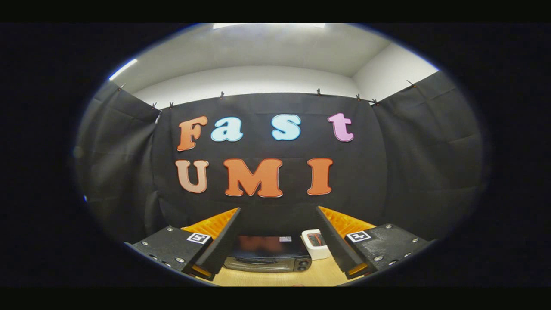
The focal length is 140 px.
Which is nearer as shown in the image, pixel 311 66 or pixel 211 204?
pixel 211 204

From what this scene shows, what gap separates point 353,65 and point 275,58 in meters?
1.407

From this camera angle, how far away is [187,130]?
3.192 ft

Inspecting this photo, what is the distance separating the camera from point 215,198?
0.913 meters

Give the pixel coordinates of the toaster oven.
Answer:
(268, 257)

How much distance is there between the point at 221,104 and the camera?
1.006 m

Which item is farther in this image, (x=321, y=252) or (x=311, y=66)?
(x=311, y=66)

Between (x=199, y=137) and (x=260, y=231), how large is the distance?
93.2cm

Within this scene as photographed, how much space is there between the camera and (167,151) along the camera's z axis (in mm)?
951

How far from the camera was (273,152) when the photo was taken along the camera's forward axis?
95.8 centimetres

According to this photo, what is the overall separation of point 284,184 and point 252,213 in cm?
33.1

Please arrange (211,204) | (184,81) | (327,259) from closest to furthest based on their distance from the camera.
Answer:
(327,259) < (211,204) < (184,81)

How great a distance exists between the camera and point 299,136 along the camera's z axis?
980mm

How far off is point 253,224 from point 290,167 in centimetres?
53.8

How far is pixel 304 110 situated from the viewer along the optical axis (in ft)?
3.326

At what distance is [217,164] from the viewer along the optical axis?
3.095 ft

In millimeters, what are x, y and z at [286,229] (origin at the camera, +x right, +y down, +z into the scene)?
(55, 562, 890)

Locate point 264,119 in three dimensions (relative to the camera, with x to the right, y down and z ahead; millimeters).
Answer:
(-108, -349, 995)
